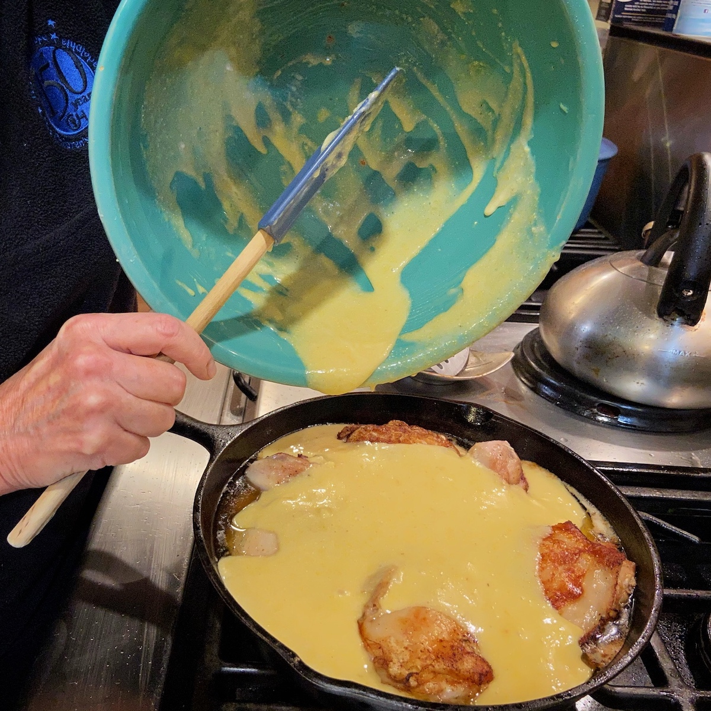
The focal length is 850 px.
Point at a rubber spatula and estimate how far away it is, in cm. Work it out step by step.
Pixel: (238, 269)
Edges: (14, 543), (398, 70)
Size in pixels = √((398 − 14)² + (543 − 70)²) = 609 px
True size ≈ 33.2 cm
Depth = focal length × true size ÷ size in pixels = 850 × 33.2 ÷ 609 = 46.3 cm
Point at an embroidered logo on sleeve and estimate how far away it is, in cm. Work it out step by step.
Pixel: (63, 86)
Edges: (51, 20), (72, 148)
Size in pixels = √((72 − 51)² + (148 − 20)²) = 130 px
True size ≈ 8.4 cm
Depth = focal length × true size ÷ size in pixels = 850 × 8.4 ÷ 130 = 54.9 cm
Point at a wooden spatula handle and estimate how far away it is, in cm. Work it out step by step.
Pixel: (199, 326)
Edges: (13, 545), (267, 234)
Size in pixels = √((267 − 13)² + (545 − 234)²) = 402 px
True size ≈ 21.4 cm
Depth = focal length × true size ÷ size in pixels = 850 × 21.4 ÷ 402 = 45.2 cm
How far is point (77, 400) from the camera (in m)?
0.437
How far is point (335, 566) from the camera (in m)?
0.532
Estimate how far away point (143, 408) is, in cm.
43.9
